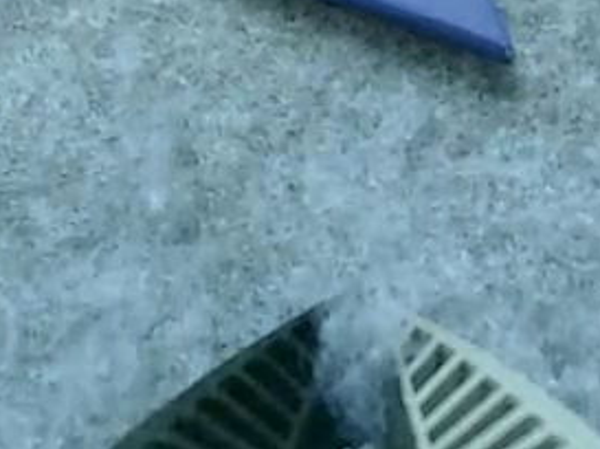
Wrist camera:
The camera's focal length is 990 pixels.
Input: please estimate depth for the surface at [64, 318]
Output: 14.6 cm.
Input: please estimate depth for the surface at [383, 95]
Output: 13.5 cm.
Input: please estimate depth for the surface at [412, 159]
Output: 13.4 cm.
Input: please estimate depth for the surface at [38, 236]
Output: 14.8 cm.
